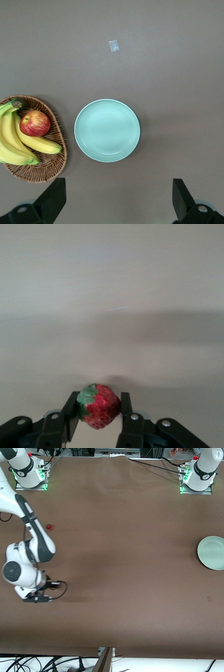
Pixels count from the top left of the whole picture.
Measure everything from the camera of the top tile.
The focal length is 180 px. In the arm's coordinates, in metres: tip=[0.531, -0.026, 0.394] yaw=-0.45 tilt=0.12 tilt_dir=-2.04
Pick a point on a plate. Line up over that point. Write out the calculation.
Plate: pixel (107, 130)
Where the gripper would land: (128, 108)
Offset right in the image: about -0.067 m
Offset up in the image: about -0.069 m
Image right, in the arm's axes = (cos(yaw), sin(yaw)) = (cos(-0.45), sin(-0.45)) = (0.900, -0.435)
Image up, in the arm's axes = (-sin(yaw), cos(yaw)) = (0.435, 0.900)
Move = offset right * image right + offset up * image up = -0.067 * (0.900, -0.435) + (-0.069) * (0.435, 0.900) = (-0.090, -0.033) m
Goal = tip + move = (0.531, -0.026) + (-0.090, -0.033) = (0.441, -0.059) m
Distance to move = sqrt((-0.090)^2 + (-0.033)^2) = 0.096 m
Lined up before the move (within 0.02 m)? 0.096 >= 0.02, so no
